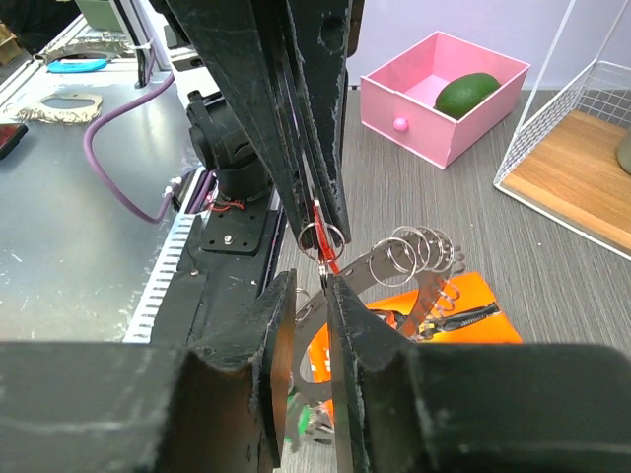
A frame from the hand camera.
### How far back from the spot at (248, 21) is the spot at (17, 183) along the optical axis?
447 mm

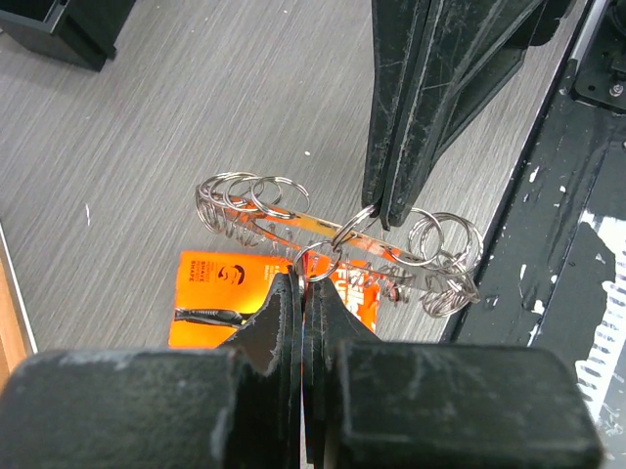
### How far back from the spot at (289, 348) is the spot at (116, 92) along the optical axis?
341 mm

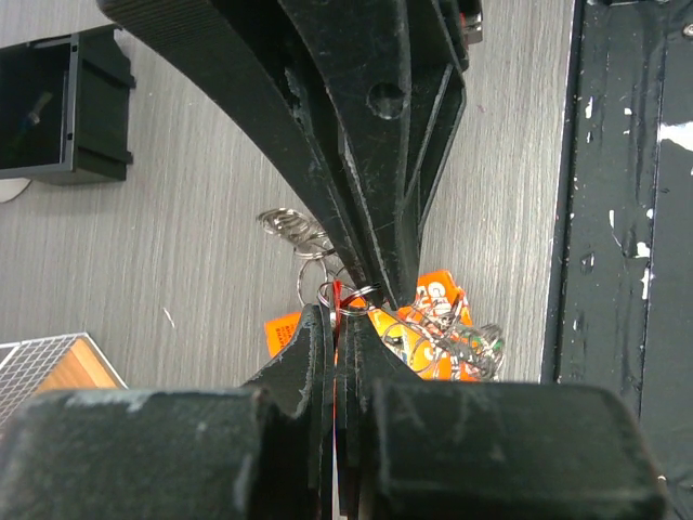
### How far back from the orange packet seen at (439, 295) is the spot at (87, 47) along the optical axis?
66 mm

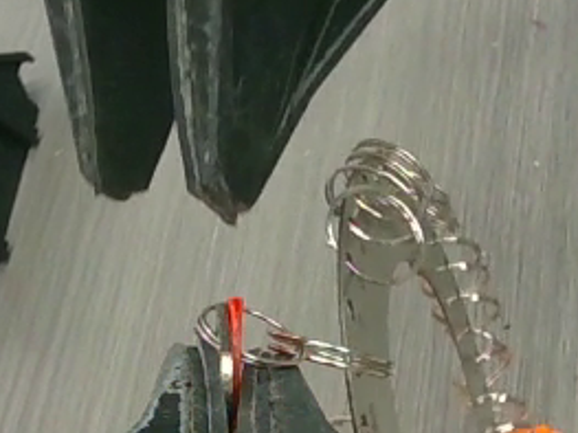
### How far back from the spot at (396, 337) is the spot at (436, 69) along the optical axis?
61 mm

